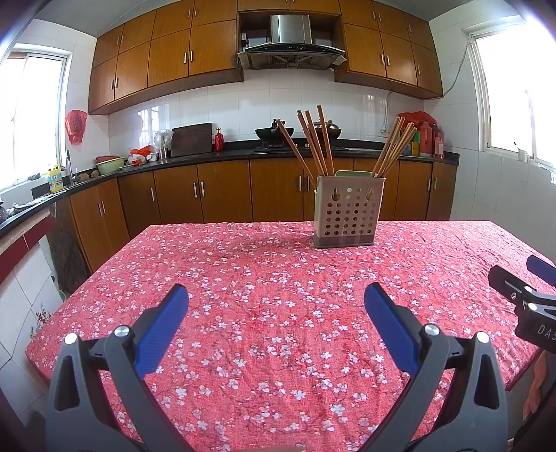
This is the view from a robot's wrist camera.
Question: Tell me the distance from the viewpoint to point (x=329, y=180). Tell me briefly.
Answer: I'd say 0.36 m.

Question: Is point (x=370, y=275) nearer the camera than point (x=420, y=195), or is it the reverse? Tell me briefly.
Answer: That would be point (x=370, y=275).

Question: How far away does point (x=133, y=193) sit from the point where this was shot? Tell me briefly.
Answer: It's about 1.46 m away.

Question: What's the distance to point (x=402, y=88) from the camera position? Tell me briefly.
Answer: About 1.53 m from the camera.

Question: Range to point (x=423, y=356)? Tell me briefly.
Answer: Somewhere near 0.05 m.

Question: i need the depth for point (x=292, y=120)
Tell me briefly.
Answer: Roughly 1.85 m.

